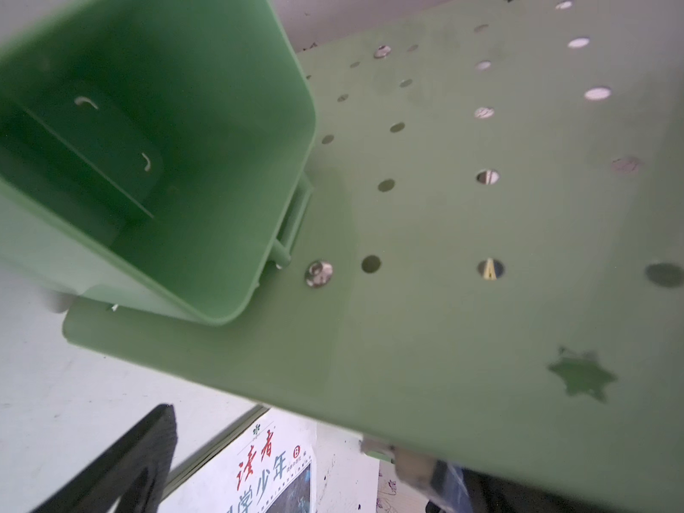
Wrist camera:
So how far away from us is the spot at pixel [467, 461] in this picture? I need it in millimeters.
Approx. 59 millimeters.
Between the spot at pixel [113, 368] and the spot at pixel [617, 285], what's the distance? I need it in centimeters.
Approx. 19.4 centimeters.
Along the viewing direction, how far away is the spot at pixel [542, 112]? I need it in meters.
Approx. 0.099 meters.
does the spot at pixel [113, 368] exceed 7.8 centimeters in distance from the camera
Yep.
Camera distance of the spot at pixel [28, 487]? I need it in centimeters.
Approx. 10.8 centimeters.
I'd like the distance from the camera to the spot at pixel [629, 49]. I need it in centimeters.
Approx. 10.3 centimeters.
